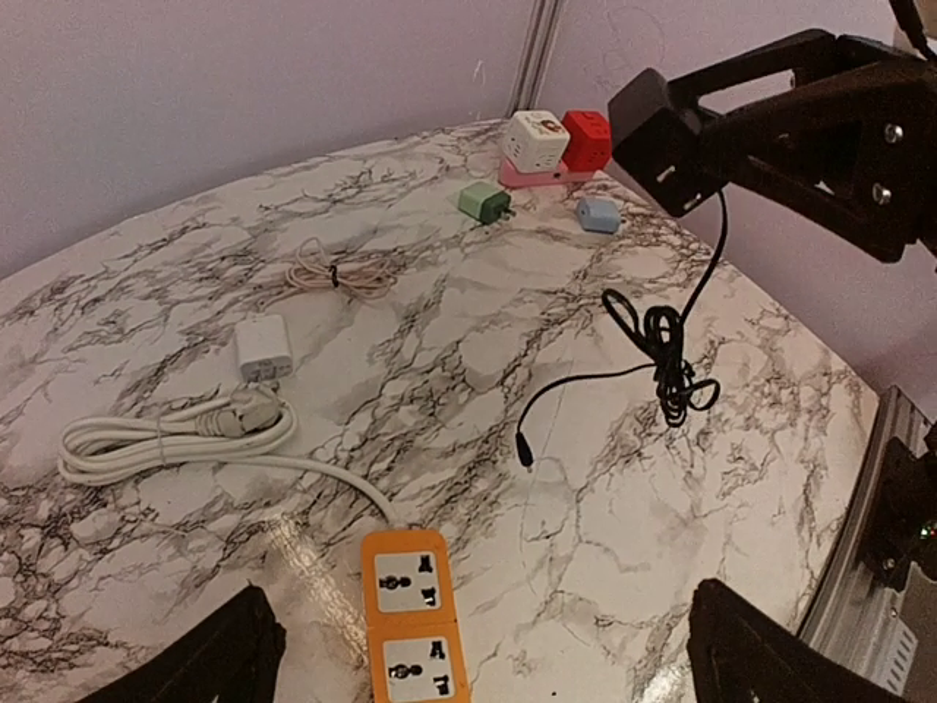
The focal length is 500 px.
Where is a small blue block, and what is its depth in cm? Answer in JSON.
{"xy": [596, 213], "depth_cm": 54.7}
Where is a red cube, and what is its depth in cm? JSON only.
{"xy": [587, 125], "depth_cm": 56.4}
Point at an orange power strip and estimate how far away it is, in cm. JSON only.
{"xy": [417, 662], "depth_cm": 22.2}
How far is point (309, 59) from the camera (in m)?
0.483
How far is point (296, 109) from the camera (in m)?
0.517
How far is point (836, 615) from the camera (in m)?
0.294
